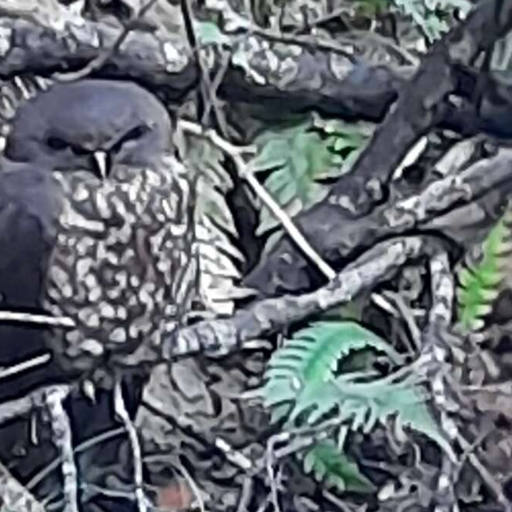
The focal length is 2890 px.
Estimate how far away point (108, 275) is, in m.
2.05
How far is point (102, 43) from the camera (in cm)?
204.8
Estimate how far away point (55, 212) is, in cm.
211.7
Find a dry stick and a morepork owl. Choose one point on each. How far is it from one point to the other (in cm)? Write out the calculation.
Dry stick: pixel (233, 329), depth ≈ 200.9 cm
Morepork owl: pixel (77, 251), depth ≈ 208.4 cm
Gap in the image plane ≈ 12.4 cm
Depth gap = 208.4 - 200.9 = 7.5 cm
Distance = √(gap in the image plane² + depth gap²) = √(12.4² + 7.5²) = 14.5 cm
